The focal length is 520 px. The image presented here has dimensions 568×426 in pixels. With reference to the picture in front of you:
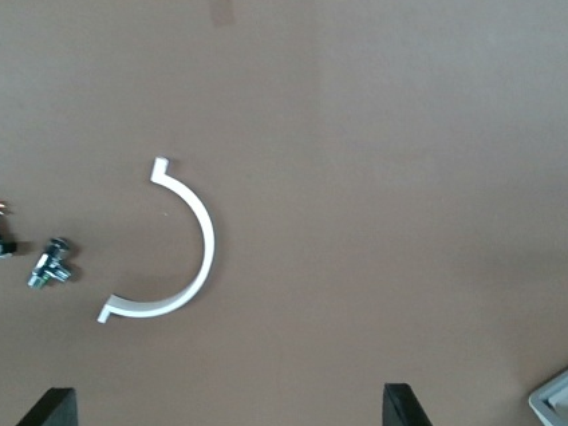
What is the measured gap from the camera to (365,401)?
0.624 metres

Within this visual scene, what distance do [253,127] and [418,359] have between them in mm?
331

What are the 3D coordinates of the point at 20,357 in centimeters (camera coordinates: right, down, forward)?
(-30.7, 16.8, 59.5)

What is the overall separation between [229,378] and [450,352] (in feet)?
0.856

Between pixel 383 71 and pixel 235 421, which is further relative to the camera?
pixel 235 421

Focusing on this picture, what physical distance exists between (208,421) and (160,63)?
0.416 meters

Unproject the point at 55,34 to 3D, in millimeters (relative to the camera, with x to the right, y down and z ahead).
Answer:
(-241, -189, 532)

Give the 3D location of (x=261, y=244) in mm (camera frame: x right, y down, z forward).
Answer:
(-25, 35, 585)

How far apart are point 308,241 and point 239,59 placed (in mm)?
213

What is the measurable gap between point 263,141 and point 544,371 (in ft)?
1.408

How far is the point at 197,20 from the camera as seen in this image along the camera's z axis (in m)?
0.537

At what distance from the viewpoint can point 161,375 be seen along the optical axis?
60.7 cm

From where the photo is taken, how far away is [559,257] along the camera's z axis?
60.2cm

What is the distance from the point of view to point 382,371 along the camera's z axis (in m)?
0.618

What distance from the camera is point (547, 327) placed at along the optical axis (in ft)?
2.022

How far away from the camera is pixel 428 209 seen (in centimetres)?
58.6

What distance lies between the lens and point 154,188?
1.861 feet

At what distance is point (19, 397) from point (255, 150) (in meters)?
0.403

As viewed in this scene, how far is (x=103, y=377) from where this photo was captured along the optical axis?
1.982ft

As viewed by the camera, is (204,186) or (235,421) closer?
(204,186)
